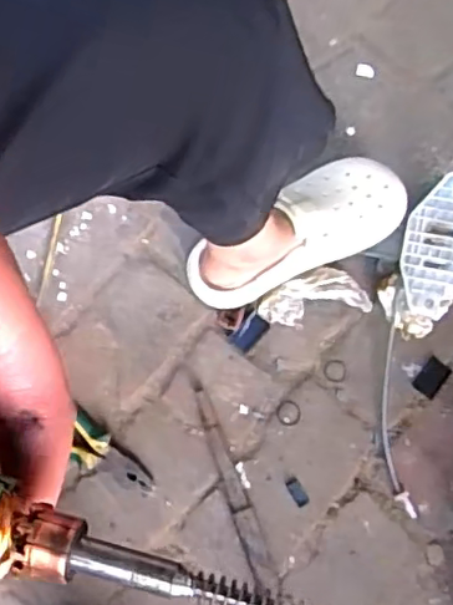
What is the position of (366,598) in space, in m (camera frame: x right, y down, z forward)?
(0.151, 0.322, 0.812)

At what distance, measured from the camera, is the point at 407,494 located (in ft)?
2.699

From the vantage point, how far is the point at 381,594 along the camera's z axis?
814 mm

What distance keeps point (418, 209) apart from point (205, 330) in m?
0.278

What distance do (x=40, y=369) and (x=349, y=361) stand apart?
2.277 ft

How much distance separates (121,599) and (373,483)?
0.304 metres

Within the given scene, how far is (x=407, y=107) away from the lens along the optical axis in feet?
2.995

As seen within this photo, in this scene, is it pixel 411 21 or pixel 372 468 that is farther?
pixel 411 21

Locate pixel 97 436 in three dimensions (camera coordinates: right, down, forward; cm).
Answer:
(-14.2, 14.7, 79.5)

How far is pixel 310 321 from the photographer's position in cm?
84.7

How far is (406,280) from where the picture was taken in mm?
831

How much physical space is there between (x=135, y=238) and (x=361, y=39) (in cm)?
38.0

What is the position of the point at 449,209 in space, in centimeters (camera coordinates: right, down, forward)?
(25.2, -10.5, 84.6)

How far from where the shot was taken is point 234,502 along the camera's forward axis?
80.2cm

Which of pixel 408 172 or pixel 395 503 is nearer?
pixel 395 503

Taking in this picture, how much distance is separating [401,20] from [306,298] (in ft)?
1.257

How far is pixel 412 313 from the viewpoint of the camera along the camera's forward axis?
0.832 metres

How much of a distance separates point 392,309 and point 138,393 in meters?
0.303

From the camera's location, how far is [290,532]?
0.806 meters

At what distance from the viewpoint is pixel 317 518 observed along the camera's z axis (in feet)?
2.678
